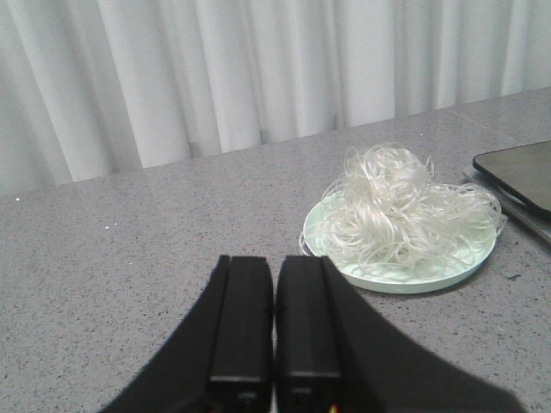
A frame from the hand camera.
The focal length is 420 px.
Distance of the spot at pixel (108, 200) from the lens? 624 mm
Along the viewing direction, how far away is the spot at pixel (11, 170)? 711 mm
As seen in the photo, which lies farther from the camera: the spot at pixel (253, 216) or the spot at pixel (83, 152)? The spot at pixel (83, 152)
